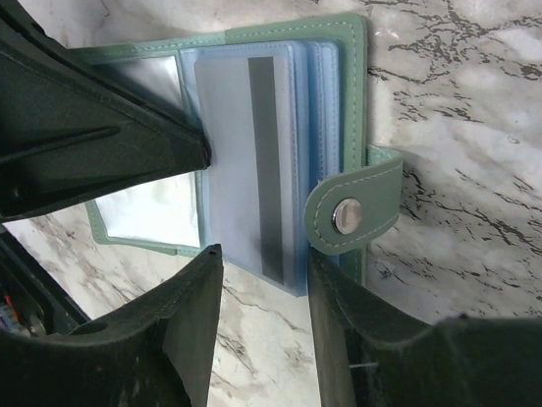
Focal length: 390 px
**Question:** what is distance between point x=86, y=169 and point x=7, y=36
Use centimeters.
**Answer:** 5.1

**Question:** Give me the range from the camera to point x=312, y=35. Use centimeters.
**Answer:** 12.9

**Question:** What's the 3D distance point x=312, y=35 to point x=282, y=216 (centimeters)?
**Answer:** 6.4

**Question:** How much larger is the depth of point x=86, y=169 than that of point x=349, y=326 (centimeters)?
**Answer:** 8.2

